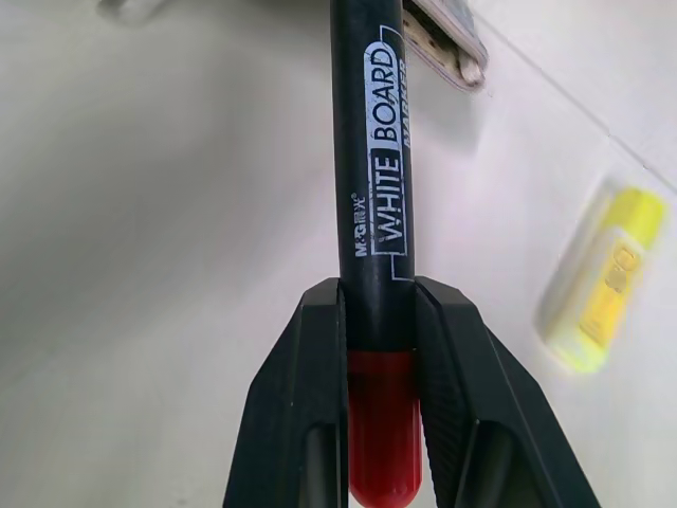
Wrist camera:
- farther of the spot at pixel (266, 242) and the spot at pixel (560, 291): The spot at pixel (560, 291)
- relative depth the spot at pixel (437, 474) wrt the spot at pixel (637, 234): -16.3 centimetres
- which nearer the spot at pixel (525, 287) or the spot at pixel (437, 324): The spot at pixel (437, 324)
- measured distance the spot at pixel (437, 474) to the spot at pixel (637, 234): 23.0 centimetres
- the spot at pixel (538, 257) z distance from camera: 22.6 centimetres
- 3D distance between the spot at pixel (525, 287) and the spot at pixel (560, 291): 1.8 centimetres
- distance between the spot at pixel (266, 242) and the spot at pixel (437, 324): 11.1 centimetres
